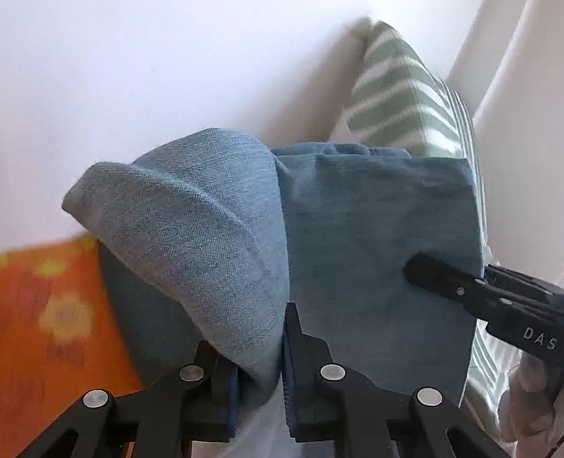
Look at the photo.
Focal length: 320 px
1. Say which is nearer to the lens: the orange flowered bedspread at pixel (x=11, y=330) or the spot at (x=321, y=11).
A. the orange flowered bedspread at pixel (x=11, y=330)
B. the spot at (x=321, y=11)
A. the orange flowered bedspread at pixel (x=11, y=330)
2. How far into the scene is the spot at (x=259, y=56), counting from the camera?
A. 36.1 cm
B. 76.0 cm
A. 36.1 cm
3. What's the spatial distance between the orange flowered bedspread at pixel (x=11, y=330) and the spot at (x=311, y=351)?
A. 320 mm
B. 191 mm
A. 320 mm
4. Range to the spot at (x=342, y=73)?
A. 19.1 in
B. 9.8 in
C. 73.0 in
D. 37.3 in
A. 19.1 in
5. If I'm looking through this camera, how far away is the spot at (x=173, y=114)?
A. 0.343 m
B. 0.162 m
A. 0.343 m
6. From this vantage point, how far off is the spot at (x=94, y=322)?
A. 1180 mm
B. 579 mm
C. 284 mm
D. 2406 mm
C. 284 mm
